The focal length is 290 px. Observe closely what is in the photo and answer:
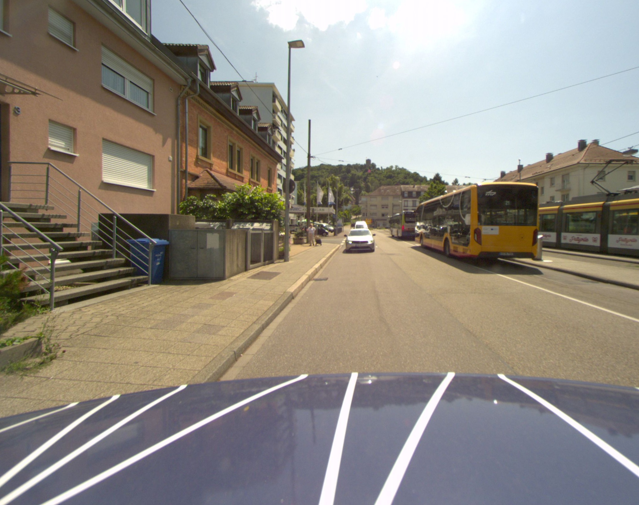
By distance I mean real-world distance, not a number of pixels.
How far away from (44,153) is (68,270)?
3425mm

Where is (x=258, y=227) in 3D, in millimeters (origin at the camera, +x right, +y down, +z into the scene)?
(-2273, -1014, 11382)

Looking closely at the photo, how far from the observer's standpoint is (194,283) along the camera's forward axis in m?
7.52

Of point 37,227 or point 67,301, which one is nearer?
point 67,301

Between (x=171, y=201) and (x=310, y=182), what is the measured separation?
12.7 meters

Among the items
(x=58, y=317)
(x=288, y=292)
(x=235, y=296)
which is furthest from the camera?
(x=288, y=292)

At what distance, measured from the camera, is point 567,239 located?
1605cm

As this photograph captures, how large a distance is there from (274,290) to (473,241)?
24.8ft

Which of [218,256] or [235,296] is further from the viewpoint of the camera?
[218,256]

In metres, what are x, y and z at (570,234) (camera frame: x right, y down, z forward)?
(15.55, -1.03, 15.75)

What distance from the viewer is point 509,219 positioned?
11.9 meters

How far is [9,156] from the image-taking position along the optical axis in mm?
6953

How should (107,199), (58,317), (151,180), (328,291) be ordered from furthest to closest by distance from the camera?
(151,180)
(107,199)
(328,291)
(58,317)

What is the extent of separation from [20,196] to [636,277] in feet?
54.7

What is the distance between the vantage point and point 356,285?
27.5ft

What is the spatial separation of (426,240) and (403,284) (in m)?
10.8

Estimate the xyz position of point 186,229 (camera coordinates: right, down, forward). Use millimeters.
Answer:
(-3594, -668, 8437)

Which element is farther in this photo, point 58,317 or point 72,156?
point 72,156

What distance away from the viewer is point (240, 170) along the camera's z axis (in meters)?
18.7

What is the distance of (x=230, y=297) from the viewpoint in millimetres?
6435

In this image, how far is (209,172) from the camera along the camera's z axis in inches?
587

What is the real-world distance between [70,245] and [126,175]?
4.44m

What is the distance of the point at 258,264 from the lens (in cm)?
1093
